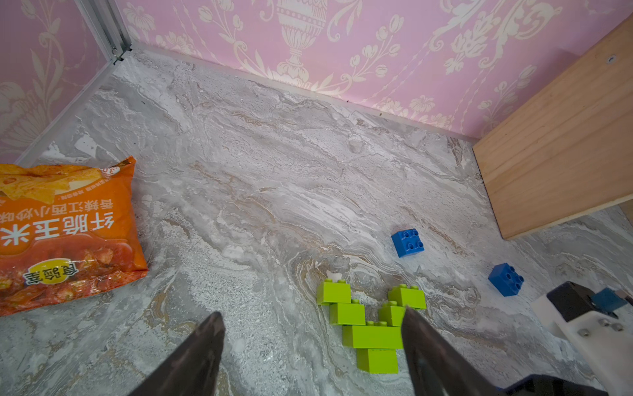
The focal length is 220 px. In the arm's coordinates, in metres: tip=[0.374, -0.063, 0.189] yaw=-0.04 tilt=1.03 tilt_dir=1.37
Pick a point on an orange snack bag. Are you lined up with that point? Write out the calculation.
Orange snack bag: pixel (71, 253)
Spot straight below the gripper: (272, 330)
Gap right in the picture ≈ -0.189 m
Gap up in the picture ≈ 0.055 m
Picture right, in the arm's axes = (cos(yaw), sin(yaw)) = (cos(-0.04), sin(-0.04)) = (0.999, -0.040)
Picture up, in the arm's axes = (-sin(yaw), cos(yaw)) = (0.040, 0.999)
Move = gap right * picture right + gap up * picture up = -0.189 * (0.999, -0.040) + 0.055 * (0.040, 0.999) = (-0.187, 0.063) m
New position = tip + move = (0.374, -0.063) + (-0.187, 0.063) = (0.187, 0.000) m
Distance to move = sqrt((-0.187)^2 + 0.063^2) = 0.197 m
Lined up (within 0.02 m)? 0.197 >= 0.02, so no
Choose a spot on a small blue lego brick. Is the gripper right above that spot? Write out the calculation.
Small blue lego brick: pixel (504, 277)
Spot straight below the gripper: (272, 330)
Gap right in the picture ≈ 0.329 m
Gap up in the picture ≈ 0.063 m
Picture right, in the arm's axes = (cos(yaw), sin(yaw)) = (cos(-0.04), sin(-0.04)) = (0.999, -0.040)
Picture up, in the arm's axes = (-sin(yaw), cos(yaw)) = (0.040, 0.999)
Move = gap right * picture right + gap up * picture up = 0.329 * (0.999, -0.040) + 0.063 * (0.040, 0.999) = (0.331, 0.050) m
New position = tip + move = (0.374, -0.063) + (0.331, 0.050) = (0.705, -0.013) m
Distance to move = sqrt(0.331^2 + 0.050^2) = 0.335 m
Lined up (within 0.02 m)? 0.335 >= 0.02, so no
